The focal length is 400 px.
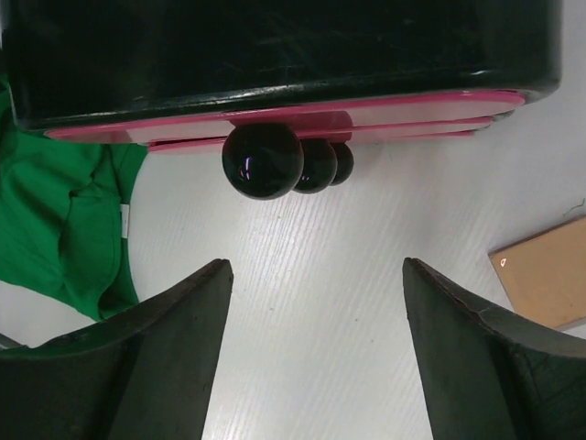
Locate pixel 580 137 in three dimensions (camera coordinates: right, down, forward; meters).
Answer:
(0.185, -0.053, 0.241)

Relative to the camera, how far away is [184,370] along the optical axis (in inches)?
3.89

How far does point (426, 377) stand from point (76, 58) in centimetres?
14.7

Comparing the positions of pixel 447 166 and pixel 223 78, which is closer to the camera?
pixel 223 78

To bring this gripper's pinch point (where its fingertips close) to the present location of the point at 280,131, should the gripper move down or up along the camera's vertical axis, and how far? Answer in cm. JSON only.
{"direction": "up", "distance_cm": 4.9}

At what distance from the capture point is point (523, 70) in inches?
3.79

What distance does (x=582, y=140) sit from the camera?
0.790 ft

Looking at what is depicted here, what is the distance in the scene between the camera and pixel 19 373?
4.7 centimetres

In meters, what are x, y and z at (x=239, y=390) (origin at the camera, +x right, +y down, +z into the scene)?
(-0.046, 0.149, 0.347)

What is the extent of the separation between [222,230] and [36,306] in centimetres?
22.3

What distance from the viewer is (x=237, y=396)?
34.8 cm

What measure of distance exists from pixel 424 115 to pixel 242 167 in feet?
0.219

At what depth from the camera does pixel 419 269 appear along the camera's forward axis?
12.8 centimetres

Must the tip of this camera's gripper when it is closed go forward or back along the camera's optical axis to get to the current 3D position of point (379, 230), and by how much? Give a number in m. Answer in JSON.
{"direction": "forward", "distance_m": 0.140}

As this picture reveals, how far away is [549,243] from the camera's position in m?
0.247

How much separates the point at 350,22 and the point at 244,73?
0.032 metres

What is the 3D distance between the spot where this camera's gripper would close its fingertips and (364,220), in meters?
0.151

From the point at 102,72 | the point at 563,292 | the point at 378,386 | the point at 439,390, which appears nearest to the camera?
the point at 439,390

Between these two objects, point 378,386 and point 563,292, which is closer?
point 563,292

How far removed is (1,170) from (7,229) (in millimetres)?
58

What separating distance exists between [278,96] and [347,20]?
0.027 m

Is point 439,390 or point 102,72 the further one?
point 102,72

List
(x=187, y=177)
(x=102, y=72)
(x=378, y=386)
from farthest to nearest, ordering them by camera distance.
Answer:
(x=187, y=177) → (x=378, y=386) → (x=102, y=72)

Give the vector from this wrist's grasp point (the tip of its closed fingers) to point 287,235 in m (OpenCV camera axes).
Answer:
(-0.012, -0.005, 0.163)

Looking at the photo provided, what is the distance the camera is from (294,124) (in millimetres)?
145

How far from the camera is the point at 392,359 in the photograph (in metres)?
0.300

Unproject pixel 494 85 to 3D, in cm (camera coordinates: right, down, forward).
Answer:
(5.2, -3.5, 9.9)
